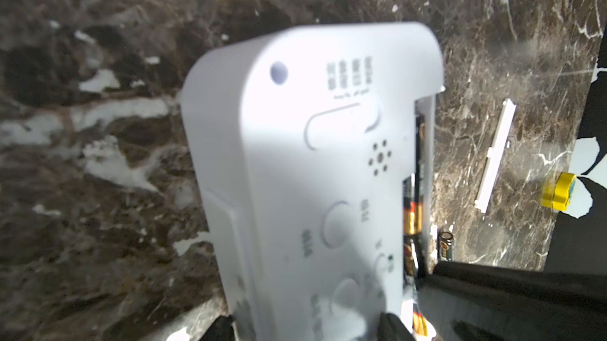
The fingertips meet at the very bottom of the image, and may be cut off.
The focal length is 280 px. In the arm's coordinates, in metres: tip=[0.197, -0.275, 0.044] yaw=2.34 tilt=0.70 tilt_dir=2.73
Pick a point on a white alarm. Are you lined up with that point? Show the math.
White alarm: at (297, 170)
Spot straight below the gripper: (300, 326)
Gap right in the picture ~ -0.015 m
Gap up in the picture ~ 0.056 m
Picture right, in the arm's axes = (cos(yaw), sin(yaw)) = (cos(2.34), sin(2.34)) = (-0.696, 0.718)
Picture up, in the arm's axes = (-sin(yaw), cos(yaw)) = (-0.718, -0.696)
Move = gap right * picture right + gap up * picture up = -0.015 * (-0.696, 0.718) + 0.056 * (-0.718, -0.696) = (-0.030, -0.050) m
New position = tip + move = (0.197, -0.275) + (-0.030, -0.050) = (0.167, -0.325) m
Distance to move = sqrt((-0.030)**2 + (-0.050)**2) = 0.058 m
Lined up (within 0.02 m)? 0.058 >= 0.02, so no
